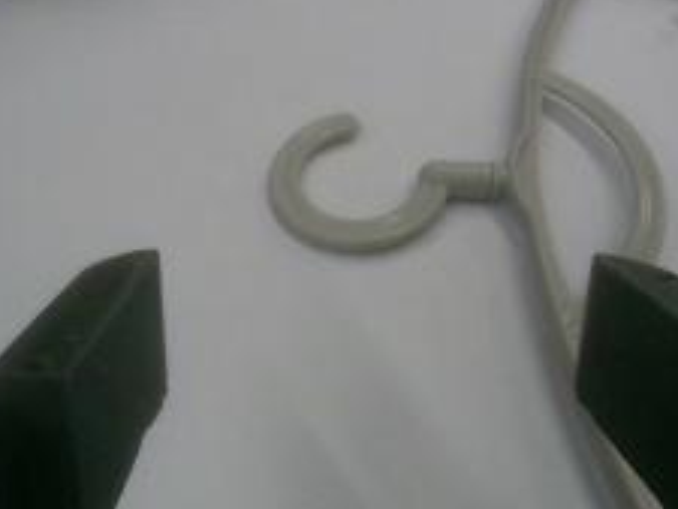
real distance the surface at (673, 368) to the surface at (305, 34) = 24.1 cm
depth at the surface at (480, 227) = 22.6 cm
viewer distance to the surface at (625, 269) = 9.6 cm
